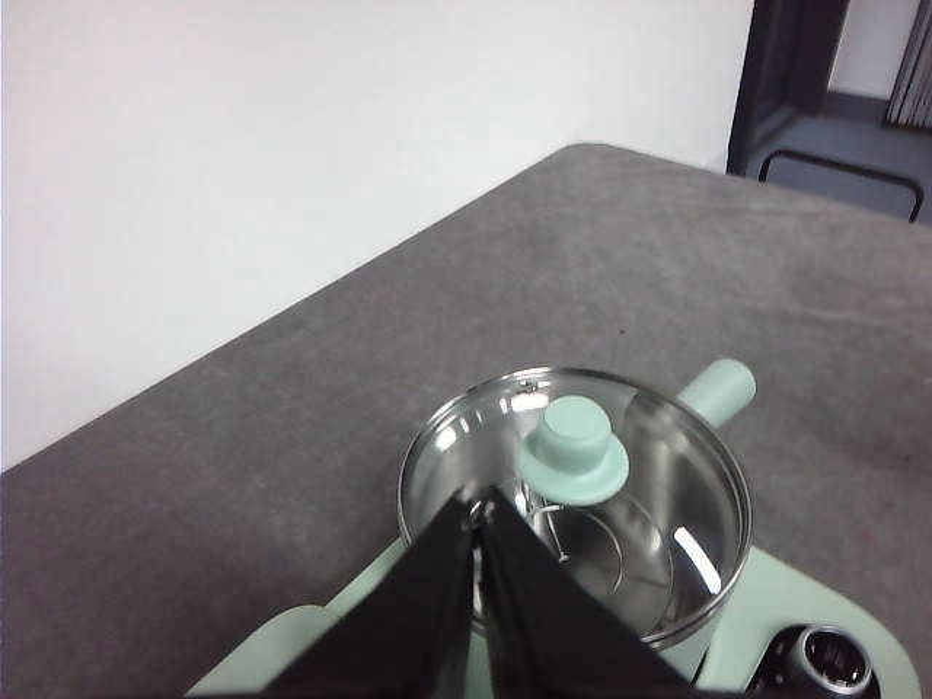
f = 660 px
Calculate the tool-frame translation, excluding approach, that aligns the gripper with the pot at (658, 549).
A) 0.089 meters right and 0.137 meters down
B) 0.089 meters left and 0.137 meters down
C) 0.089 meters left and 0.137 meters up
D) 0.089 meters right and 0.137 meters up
A
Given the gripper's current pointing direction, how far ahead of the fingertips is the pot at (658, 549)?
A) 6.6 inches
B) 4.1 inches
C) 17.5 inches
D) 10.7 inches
A
